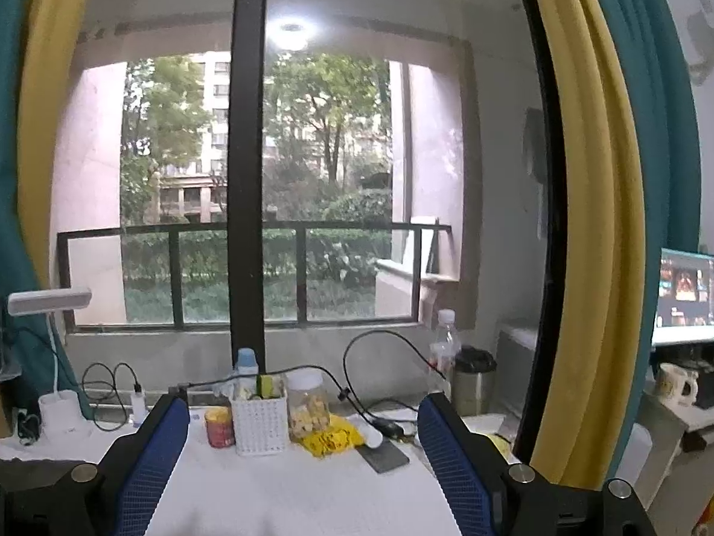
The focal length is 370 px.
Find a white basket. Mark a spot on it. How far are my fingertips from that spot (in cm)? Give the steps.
Where the fingertips would meet: at (305, 398), depth ~ 12.9 cm
White basket: at (258, 421), depth ~ 61.2 cm
Ahead = object depth - fingertip depth = 61.2 - 12.9 = 48.3 cm
Right of the fingertips ~ -7.7 cm
Down from the fingertips ~ 17.9 cm
Distance = sqrt(ahead**2 + right**2 + down**2) = sqrt(48.3**2 + (-7.7)**2 + 17.9**2) = 52.1 cm
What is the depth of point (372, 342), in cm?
81.3
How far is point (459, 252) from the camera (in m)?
0.82
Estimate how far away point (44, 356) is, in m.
0.61
